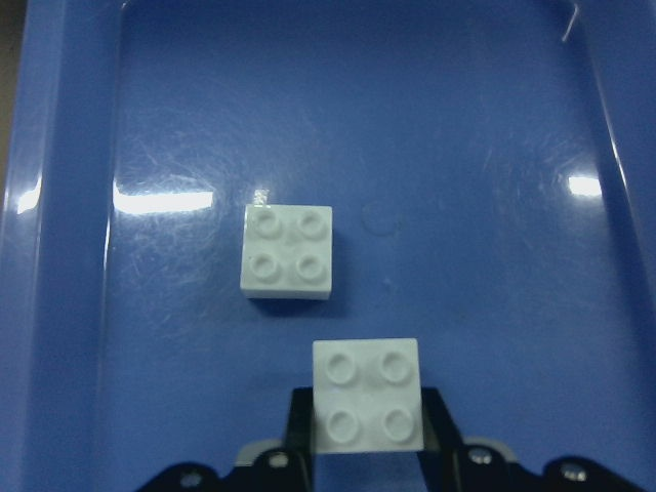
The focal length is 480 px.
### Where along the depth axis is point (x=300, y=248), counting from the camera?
0.171m

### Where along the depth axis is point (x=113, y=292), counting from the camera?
0.183m

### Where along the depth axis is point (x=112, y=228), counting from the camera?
0.190m

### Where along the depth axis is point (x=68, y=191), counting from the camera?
0.178m

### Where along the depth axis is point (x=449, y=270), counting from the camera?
0.192m

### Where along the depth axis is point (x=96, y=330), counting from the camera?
0.178m

